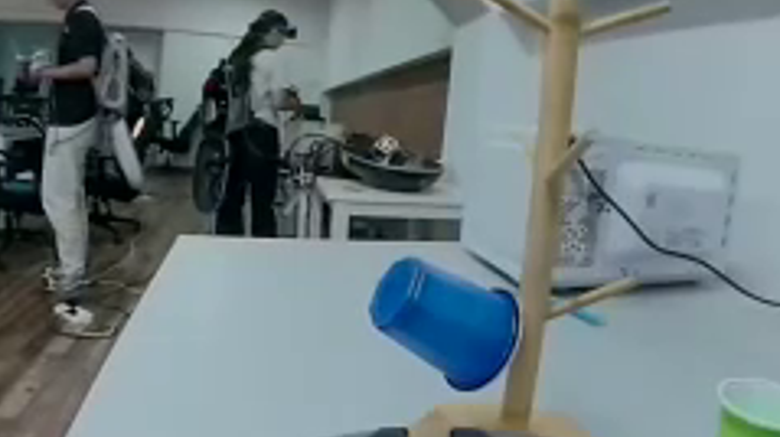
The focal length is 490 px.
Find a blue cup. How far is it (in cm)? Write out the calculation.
Pixel: (458, 327)
Opposite edges: (428, 365), (459, 279)
Size in pixels = √((459 − 428)² + (365 − 279)²) = 91 px
Actual size ≈ 5.5 cm
Depth = focal length × actual size / size in pixels = 490 × 5.5 / 91 = 29.6 cm
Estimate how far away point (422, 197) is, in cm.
168.1
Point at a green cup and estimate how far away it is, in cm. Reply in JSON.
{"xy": [765, 425], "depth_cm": 26.5}
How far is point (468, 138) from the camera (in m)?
2.064
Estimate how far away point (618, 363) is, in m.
0.523
